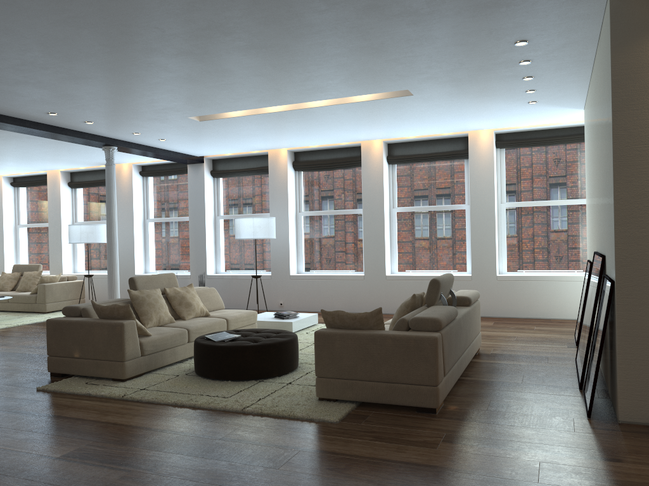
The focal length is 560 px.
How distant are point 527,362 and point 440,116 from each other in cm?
361

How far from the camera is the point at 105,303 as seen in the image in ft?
20.1

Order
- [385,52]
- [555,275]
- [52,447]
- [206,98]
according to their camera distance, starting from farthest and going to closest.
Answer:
[555,275] → [206,98] → [385,52] → [52,447]

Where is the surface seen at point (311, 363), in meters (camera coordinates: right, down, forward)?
(-0.14, 1.27, 5.91)

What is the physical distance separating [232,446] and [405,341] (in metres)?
1.47

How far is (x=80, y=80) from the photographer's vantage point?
5696 mm

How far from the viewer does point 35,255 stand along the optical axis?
13383 mm

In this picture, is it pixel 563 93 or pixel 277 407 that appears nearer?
pixel 277 407

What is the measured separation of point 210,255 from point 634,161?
865 centimetres

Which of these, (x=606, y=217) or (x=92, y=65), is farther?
(x=92, y=65)

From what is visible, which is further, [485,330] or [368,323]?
[485,330]

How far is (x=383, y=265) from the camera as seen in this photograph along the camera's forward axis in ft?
31.9

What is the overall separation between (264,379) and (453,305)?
2.04 metres

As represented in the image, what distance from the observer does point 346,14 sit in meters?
4.18

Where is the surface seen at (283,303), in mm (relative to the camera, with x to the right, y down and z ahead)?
(-763, 1130, 10490)

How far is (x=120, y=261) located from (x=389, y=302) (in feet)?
19.6

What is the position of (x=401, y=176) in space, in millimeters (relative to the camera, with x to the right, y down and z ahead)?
(1366, -1186, 9970)

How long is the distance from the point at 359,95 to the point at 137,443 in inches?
176

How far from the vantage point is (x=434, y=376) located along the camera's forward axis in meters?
4.17

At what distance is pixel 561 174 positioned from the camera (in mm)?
8969

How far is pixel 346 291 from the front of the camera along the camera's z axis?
1000cm

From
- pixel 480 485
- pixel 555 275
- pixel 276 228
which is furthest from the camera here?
pixel 276 228

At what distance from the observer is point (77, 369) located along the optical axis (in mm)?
5518
